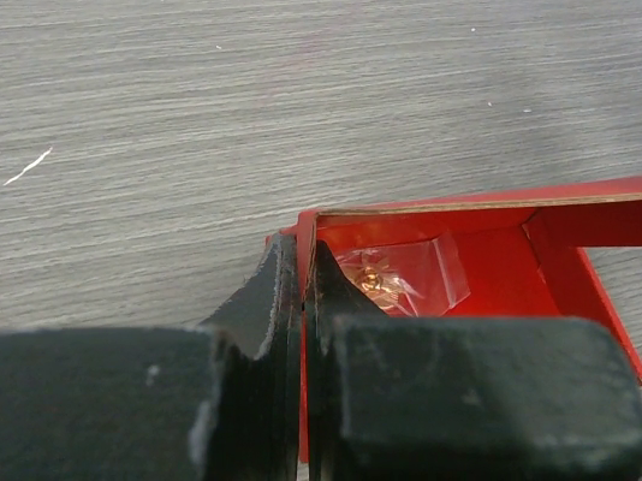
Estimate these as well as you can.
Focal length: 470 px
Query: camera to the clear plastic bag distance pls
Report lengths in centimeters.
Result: About 20.3 cm
